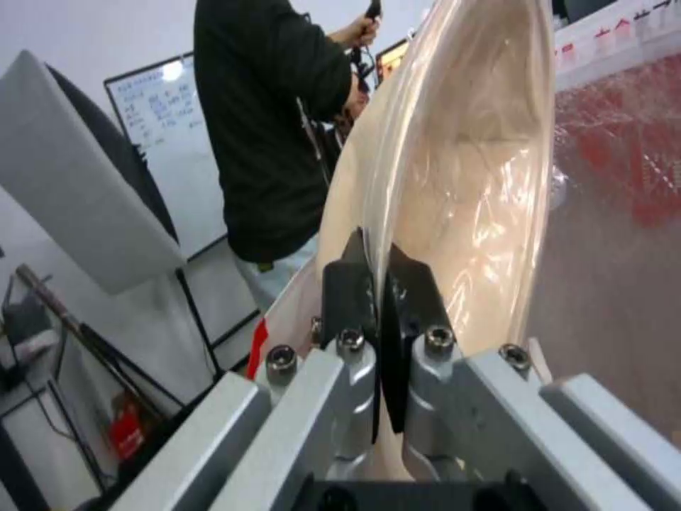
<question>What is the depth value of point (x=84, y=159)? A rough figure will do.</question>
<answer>roughly 1169 mm</answer>
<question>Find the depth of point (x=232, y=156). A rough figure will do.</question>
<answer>roughly 963 mm</answer>
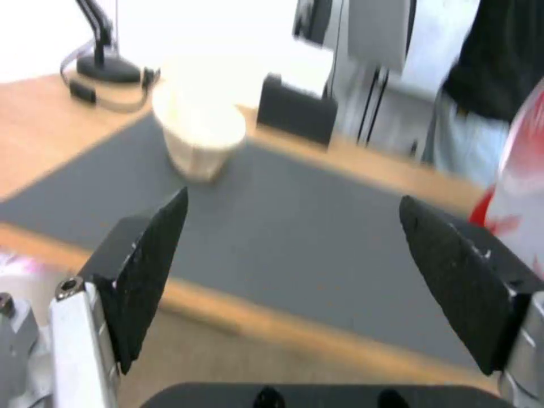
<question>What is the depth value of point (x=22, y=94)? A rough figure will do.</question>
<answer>roughly 489 mm</answer>
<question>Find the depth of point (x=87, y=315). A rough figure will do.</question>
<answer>roughly 69 mm</answer>
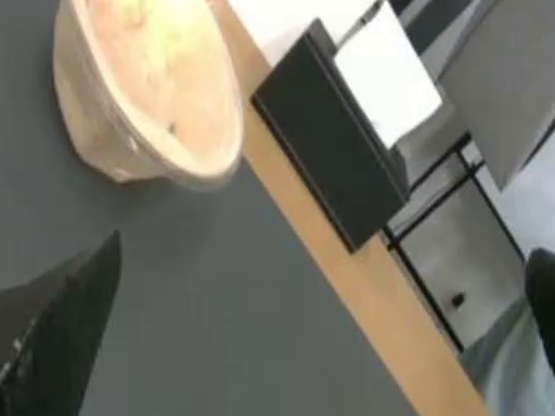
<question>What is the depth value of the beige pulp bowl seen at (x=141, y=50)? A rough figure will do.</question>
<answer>roughly 406 mm</answer>
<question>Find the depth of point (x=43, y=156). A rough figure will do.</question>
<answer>roughly 312 mm</answer>
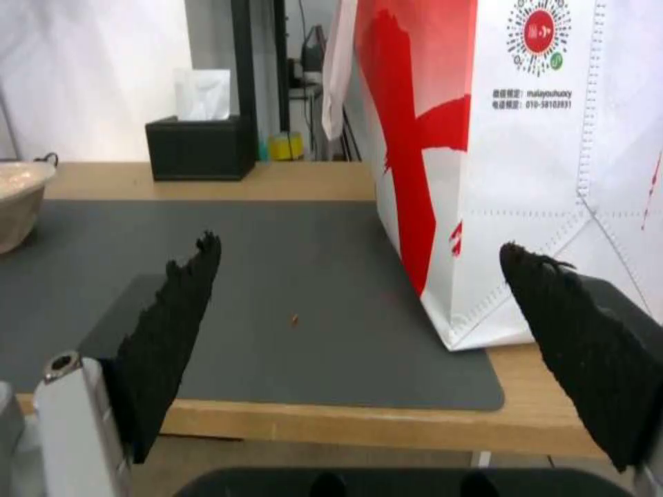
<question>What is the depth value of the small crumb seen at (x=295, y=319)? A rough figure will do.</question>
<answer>roughly 349 mm</answer>
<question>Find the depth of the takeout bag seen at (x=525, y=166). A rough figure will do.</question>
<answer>roughly 257 mm</answer>
